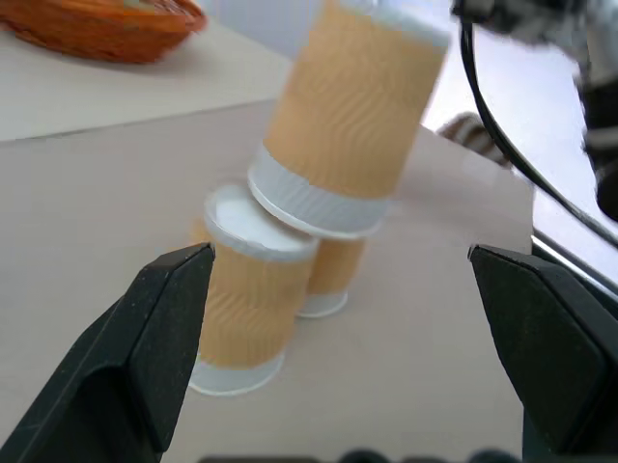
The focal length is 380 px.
Estimate the camera's range to the point at column 299, row 184.
about 16.5 cm

Quick one: depth of the point at column 160, row 281?
about 7.3 cm

Tell me which of the point at column 384, row 15 and the point at column 223, row 401 sits nearer to the lens.
the point at column 384, row 15

